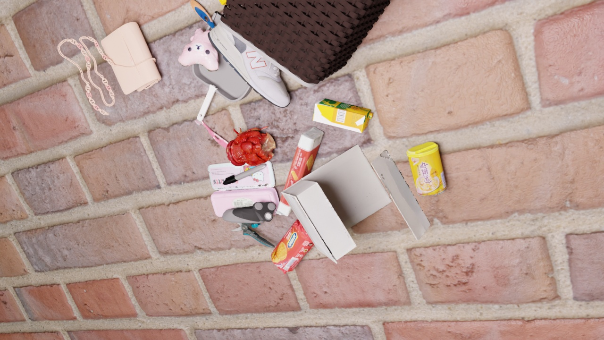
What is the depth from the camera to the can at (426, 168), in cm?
94.1
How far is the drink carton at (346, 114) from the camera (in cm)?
97.1
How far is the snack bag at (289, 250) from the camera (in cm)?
114.5
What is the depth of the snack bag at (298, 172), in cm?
105.5
